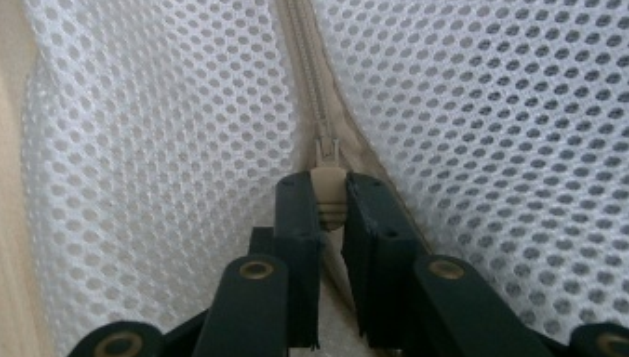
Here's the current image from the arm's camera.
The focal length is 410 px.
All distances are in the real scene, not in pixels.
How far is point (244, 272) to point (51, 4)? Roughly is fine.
7 cm
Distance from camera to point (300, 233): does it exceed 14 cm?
Nope
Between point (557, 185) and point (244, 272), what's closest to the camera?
Point (244, 272)
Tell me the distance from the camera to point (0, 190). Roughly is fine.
11 cm
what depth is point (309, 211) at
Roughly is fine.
8 cm
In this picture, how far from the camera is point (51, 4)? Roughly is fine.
9 cm
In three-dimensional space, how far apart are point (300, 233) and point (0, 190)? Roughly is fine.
10 cm
